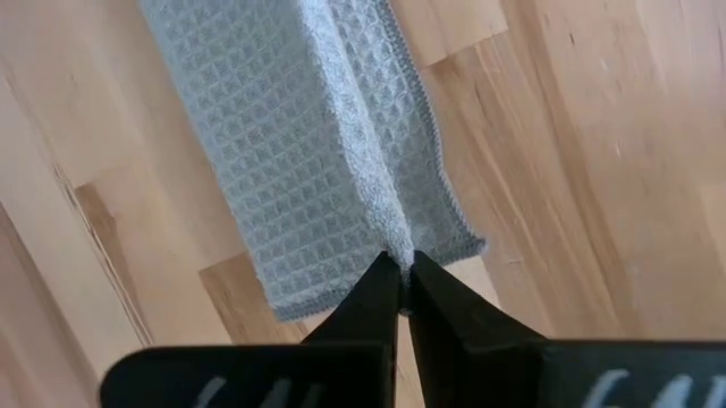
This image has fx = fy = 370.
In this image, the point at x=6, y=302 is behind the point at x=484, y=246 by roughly 1.7 inches.
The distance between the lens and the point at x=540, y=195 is 6.0 inches.
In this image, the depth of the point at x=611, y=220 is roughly 6.0 inches.
